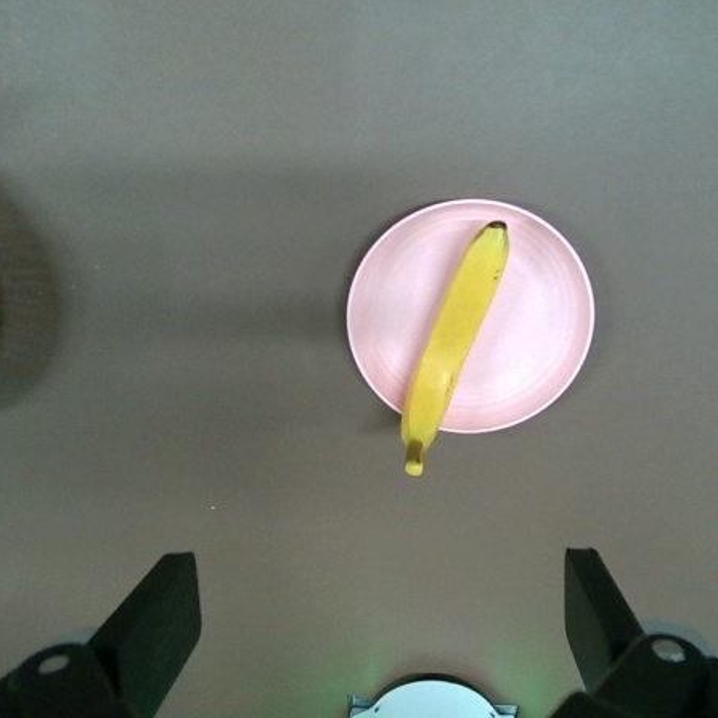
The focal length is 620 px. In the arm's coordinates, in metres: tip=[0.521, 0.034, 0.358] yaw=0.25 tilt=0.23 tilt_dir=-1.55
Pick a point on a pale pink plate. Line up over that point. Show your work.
Pale pink plate: at (540, 315)
Where the gripper would land: (427, 260)
Error right in the picture ≈ 0.092 m
Error up in the picture ≈ -0.046 m
Picture right, in the arm's axes = (cos(yaw), sin(yaw)) = (cos(0.25), sin(0.25)) = (0.969, 0.247)
Picture up, in the arm's axes = (-sin(yaw), cos(yaw)) = (-0.247, 0.969)
Move = error right * picture right + error up * picture up = 0.092 * (0.969, 0.247) + (-0.046) * (-0.247, 0.969) = (0.101, -0.022) m
Target = tip + move = (0.521, 0.034) + (0.101, -0.022) = (0.622, 0.012) m
Length of the move = sqrt(0.101^2 + (-0.022)^2) = 0.103 m
Already lined up (within 0.02 m)? 0.103 >= 0.02, so no
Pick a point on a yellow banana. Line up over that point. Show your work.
Yellow banana: at (450, 341)
Where the gripper would land: (427, 260)
Error right in the picture ≈ 0.018 m
Error up in the picture ≈ -0.059 m
Picture right, in the arm's axes = (cos(yaw), sin(yaw)) = (cos(0.25), sin(0.25)) = (0.969, 0.247)
Picture up, in the arm's axes = (-sin(yaw), cos(yaw)) = (-0.247, 0.969)
Move = error right * picture right + error up * picture up = 0.018 * (0.969, 0.247) + (-0.059) * (-0.247, 0.969) = (0.032, -0.053) m
Target = tip + move = (0.521, 0.034) + (0.032, -0.053) = (0.553, -0.019) m
Length of the move = sqrt(0.032^2 + (-0.053)^2) = 0.062 m
Already lined up (within 0.02 m)? 0.062 >= 0.02, so no
